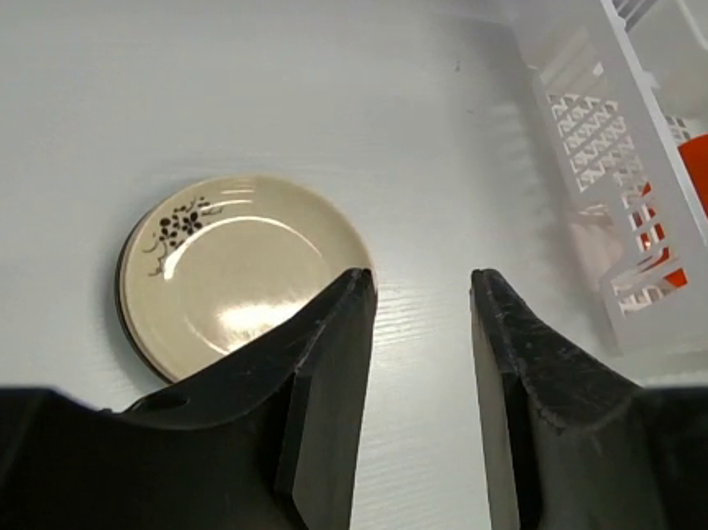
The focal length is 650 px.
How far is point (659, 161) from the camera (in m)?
0.473
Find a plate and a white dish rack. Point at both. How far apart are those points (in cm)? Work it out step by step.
Plate: pixel (230, 256), depth ~ 40.7 cm
White dish rack: pixel (654, 51), depth ~ 71.4 cm
Offset across the image ~ 42.3 cm
Depth offset = 71.4 - 40.7 = 30.7 cm
Total distance = sqrt(offset across the image**2 + depth offset**2) = sqrt(42.3**2 + 30.7**2) = 52.3 cm
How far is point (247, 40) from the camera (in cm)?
51.2
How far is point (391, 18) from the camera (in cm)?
61.2
